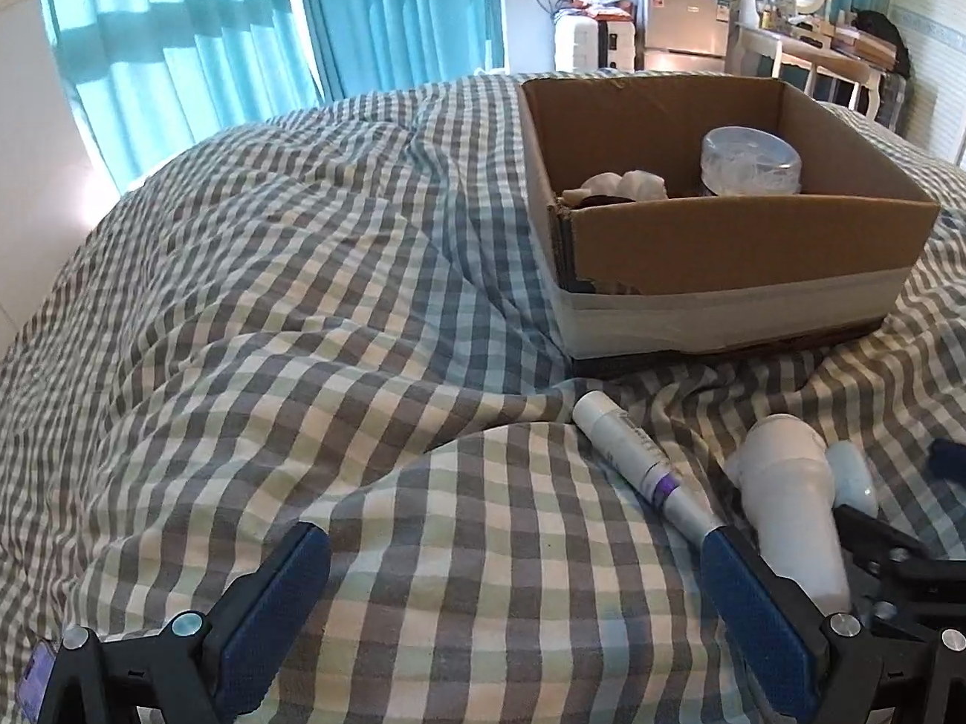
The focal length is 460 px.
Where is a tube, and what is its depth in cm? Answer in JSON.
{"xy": [626, 459], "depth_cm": 18.2}
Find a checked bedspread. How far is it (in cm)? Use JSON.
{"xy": [273, 336], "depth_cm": 18.2}
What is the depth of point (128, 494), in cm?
12.5
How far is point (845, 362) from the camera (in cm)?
22.0
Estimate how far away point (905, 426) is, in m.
0.19
